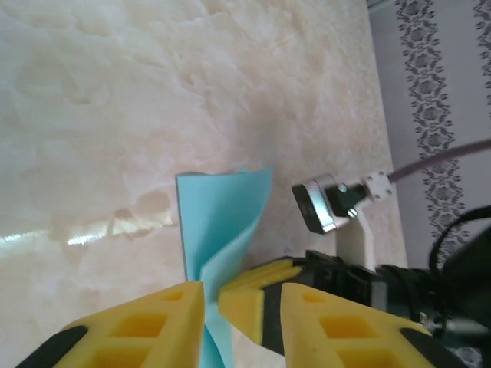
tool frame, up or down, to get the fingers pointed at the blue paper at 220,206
down
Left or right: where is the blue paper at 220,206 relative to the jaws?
left
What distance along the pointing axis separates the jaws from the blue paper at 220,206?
approx. 141 millimeters
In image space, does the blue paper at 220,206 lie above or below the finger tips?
above
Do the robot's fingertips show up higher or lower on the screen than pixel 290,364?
higher
